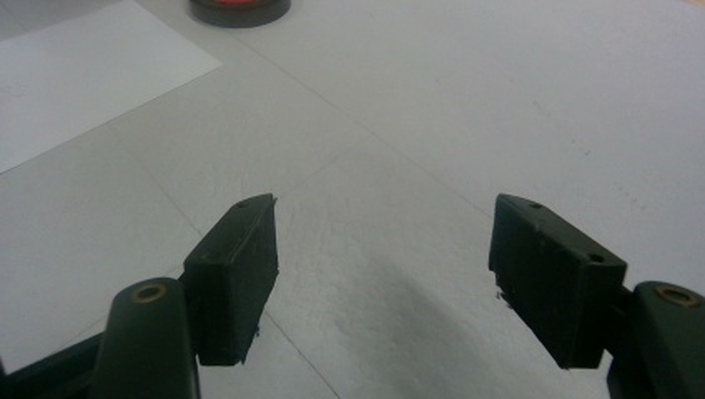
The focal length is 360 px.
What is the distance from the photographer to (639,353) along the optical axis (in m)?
0.06

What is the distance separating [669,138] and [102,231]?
273mm

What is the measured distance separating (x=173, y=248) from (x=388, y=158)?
99mm

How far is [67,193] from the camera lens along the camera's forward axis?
150mm

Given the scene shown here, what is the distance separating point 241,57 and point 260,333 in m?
0.16

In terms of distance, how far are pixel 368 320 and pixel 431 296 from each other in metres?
0.03

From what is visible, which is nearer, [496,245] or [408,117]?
[496,245]

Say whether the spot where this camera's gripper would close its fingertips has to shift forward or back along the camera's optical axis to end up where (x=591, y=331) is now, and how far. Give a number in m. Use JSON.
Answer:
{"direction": "back", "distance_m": 0.045}

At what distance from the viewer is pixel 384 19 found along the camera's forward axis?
24.8cm

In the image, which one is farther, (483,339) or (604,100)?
(604,100)

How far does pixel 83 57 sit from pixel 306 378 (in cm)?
21.6

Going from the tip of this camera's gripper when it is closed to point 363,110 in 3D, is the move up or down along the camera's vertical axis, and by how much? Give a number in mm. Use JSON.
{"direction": "up", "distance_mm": 53}

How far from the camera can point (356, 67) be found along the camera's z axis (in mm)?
213

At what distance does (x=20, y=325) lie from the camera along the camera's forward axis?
0.12 metres

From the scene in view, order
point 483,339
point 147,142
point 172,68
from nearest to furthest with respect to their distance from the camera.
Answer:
point 483,339
point 147,142
point 172,68

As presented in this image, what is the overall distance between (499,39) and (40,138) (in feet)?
0.88

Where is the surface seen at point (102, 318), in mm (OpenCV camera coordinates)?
(-84, 40, 121)

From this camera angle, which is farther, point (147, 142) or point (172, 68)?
point (172, 68)

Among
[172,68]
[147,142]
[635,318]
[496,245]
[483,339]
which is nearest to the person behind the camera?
[635,318]

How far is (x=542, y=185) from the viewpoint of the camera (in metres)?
0.17

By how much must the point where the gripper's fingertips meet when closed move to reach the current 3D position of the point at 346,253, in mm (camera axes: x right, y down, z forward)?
(-11, 15, 28)

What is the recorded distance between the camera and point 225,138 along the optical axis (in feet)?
0.57

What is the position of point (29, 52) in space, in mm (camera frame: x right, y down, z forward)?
(-184, -84, 205)

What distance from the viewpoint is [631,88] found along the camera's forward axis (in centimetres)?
21.4

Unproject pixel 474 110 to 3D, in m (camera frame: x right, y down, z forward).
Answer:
(0.066, -0.048, 0.195)

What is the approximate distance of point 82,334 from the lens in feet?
0.39

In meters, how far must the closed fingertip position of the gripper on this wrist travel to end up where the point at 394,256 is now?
0.03
